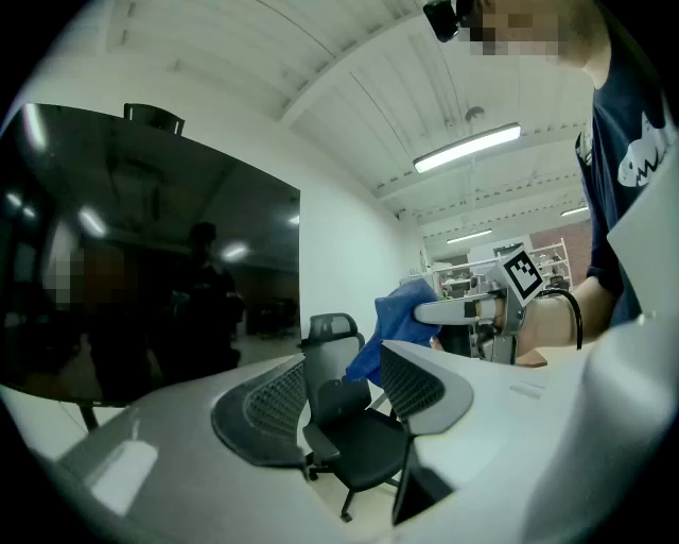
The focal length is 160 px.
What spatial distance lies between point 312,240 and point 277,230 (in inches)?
26.49

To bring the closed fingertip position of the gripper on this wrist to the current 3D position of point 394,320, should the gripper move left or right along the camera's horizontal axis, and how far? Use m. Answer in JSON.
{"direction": "right", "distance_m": 0.060}

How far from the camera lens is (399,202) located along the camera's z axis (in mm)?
2771

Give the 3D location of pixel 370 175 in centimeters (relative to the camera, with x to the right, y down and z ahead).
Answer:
(39.8, -130.9, 208.9)

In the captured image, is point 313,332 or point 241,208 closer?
point 241,208

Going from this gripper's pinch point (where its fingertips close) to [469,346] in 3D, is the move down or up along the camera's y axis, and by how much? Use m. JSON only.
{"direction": "down", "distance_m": 0.063}

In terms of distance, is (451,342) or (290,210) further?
(290,210)

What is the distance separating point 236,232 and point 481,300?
1.827 ft

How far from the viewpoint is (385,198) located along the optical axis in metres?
2.338

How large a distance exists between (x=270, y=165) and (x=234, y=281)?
3.360 ft

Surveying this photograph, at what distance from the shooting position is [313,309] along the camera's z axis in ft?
3.539

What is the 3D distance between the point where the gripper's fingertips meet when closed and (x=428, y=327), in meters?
0.141

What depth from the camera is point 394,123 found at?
1275 millimetres

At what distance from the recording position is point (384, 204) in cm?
264.2

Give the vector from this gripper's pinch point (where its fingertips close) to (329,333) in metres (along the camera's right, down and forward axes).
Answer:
(-0.092, 0.361, 0.867)

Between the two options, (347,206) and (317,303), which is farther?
(347,206)

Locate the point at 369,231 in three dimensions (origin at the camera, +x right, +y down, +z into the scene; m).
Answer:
(0.340, -0.463, 1.979)

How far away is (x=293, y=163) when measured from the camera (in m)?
1.175

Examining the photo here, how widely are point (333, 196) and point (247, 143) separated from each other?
89.4 centimetres

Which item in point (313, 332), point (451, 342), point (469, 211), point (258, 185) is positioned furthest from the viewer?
point (469, 211)

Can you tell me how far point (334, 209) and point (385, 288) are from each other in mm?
1158

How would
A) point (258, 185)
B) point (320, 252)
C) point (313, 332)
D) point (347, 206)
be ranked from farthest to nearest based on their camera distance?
point (347, 206) > point (320, 252) > point (313, 332) > point (258, 185)

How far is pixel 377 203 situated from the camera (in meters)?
2.363

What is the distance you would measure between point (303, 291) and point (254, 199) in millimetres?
698

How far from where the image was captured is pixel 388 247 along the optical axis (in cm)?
236.6

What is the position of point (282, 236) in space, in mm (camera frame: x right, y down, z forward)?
(-211, -111, 541)

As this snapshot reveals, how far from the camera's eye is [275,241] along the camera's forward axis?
0.513 metres
